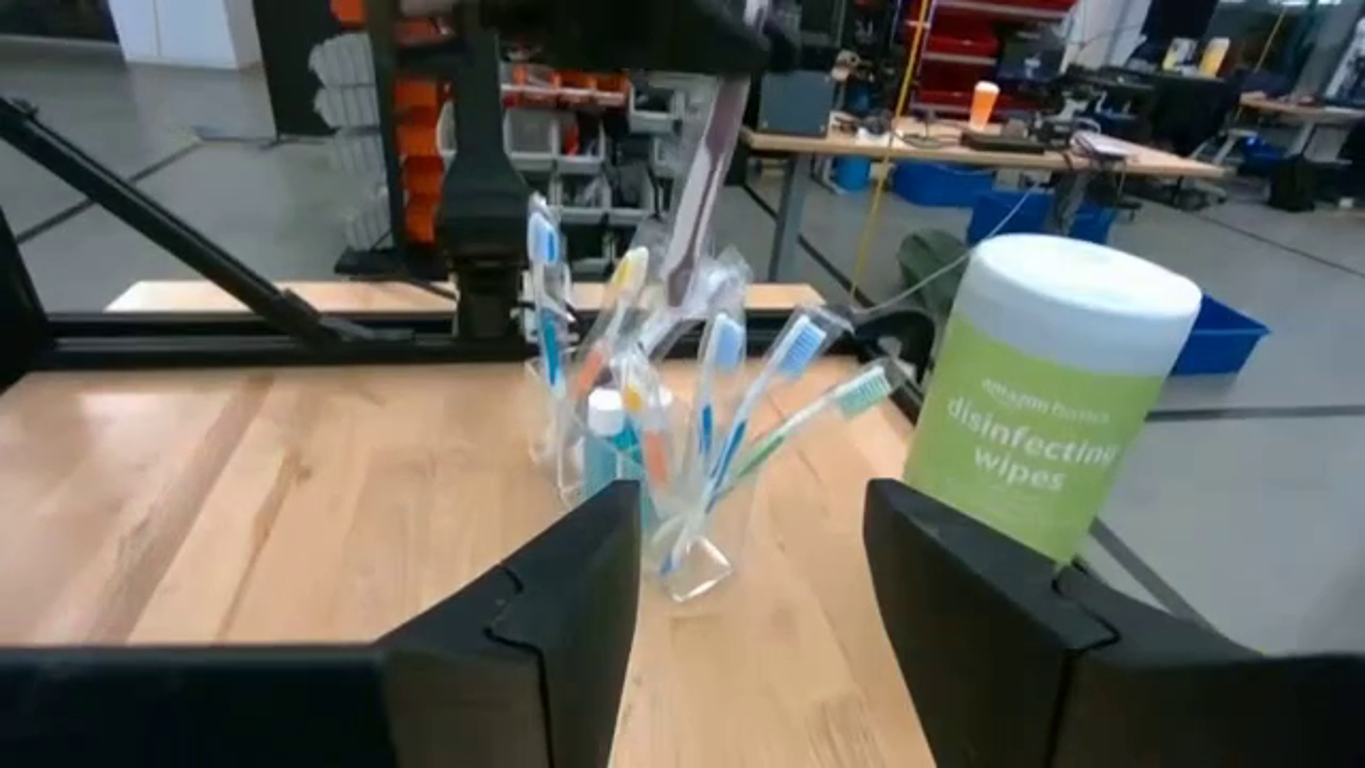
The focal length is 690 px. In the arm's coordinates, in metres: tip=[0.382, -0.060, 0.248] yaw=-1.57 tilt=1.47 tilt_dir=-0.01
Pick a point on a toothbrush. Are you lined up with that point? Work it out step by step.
Toothbrush: pixel (619, 301)
Where the gripper would land if lowered straight down: below the picture
Gap right in the picture ~ -0.046 m
Gap up in the picture ~ 0.321 m
Picture right, in the arm's axes = (cos(yaw), sin(yaw)) = (cos(-1.57), sin(-1.57)) = (0.001, -1.000)
Picture up, in the arm's axes = (-sin(yaw), cos(yaw)) = (1.000, 0.001)
Move = gap right * picture right + gap up * picture up = -0.046 * (0.001, -1.000) + 0.321 * (1.000, 0.001) = (0.321, 0.046) m
New position = tip + move = (0.382, -0.060) + (0.321, 0.046) = (0.703, -0.014) m
Distance to move = sqrt(0.321**2 + 0.046**2) = 0.324 m
Lined up (within 0.02 m)? 0.324 >= 0.02, so no
